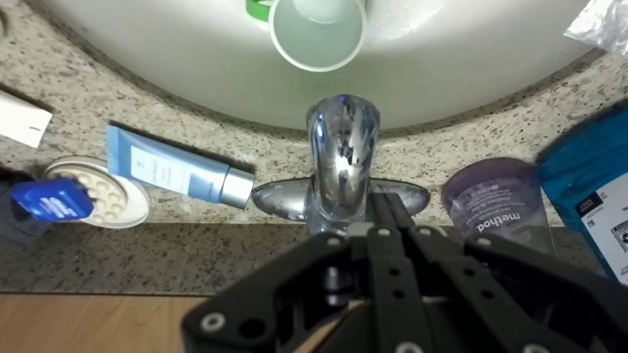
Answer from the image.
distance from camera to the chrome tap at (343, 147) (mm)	200
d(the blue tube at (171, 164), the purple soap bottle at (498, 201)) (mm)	255
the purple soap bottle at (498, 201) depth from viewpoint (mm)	273
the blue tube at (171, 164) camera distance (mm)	286
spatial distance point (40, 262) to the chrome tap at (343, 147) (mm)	321
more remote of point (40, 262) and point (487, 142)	point (40, 262)
